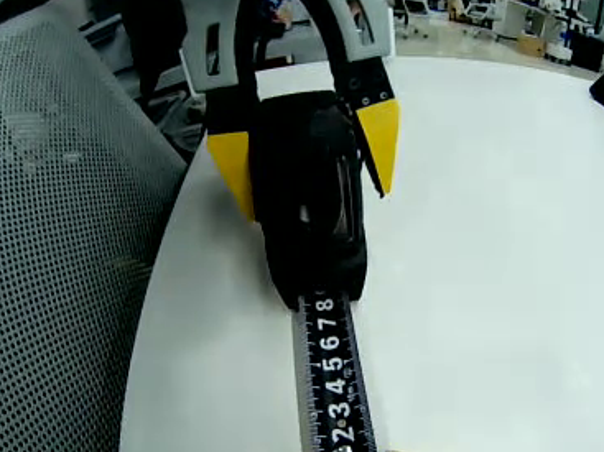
Prompt: Give me the range from the camera to the blade located at column 338, row 385.
Response: 12.5 centimetres

Prompt: the camera and the spot at pixel column 125, row 206 less than 11 centimetres apart?
Response: no

Prompt: the spot at pixel column 404, row 109 or the spot at pixel column 402, row 165 nearer to camera
Response: the spot at pixel column 402, row 165

Prompt: Say how far the spot at pixel column 404, row 109 is from the blade located at column 338, row 385.
Response: 28.9 centimetres

